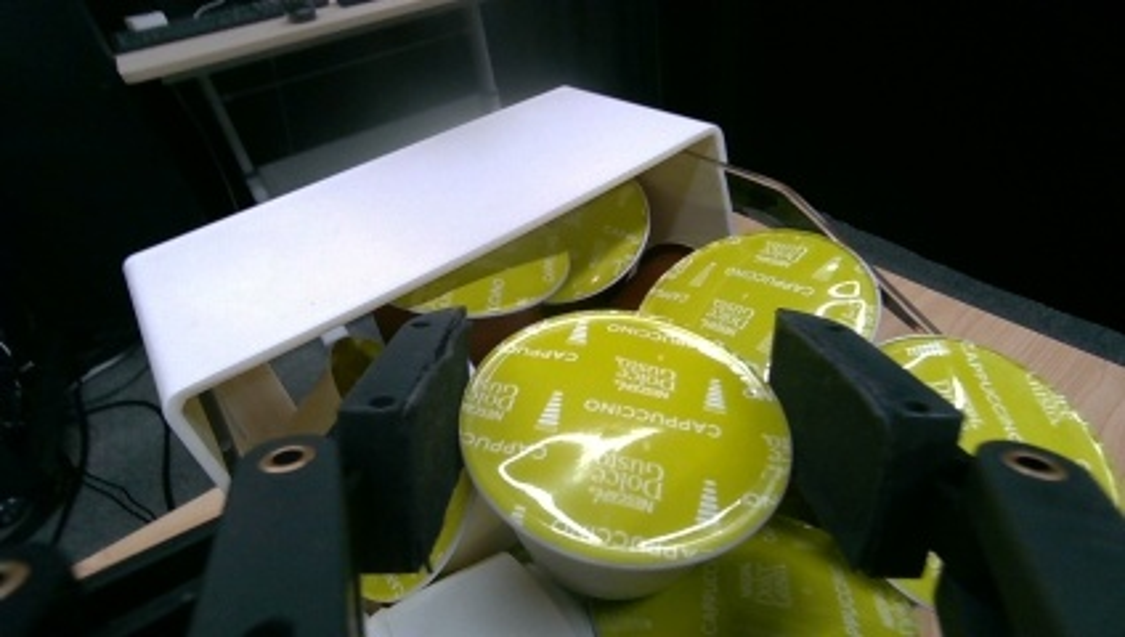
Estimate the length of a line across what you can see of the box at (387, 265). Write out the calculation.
Real span ≈ 13.4 cm
Endpoints: (157, 381), (687, 116)
Apparent span = √((687 - 157)² + (381 - 116)²) = 593 px
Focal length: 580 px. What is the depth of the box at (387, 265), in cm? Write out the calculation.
Distance from the camera = focal length · real span / apparent span = 580 · 13.4 / 593 = 13.1 cm
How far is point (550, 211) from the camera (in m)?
0.127
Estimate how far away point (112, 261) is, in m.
1.356
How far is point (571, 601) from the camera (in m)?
0.096
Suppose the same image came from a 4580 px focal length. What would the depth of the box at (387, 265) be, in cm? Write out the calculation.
Distance from the camera = focal length · real span / apparent span = 4580 · 13.4 / 593 = 103.5 cm
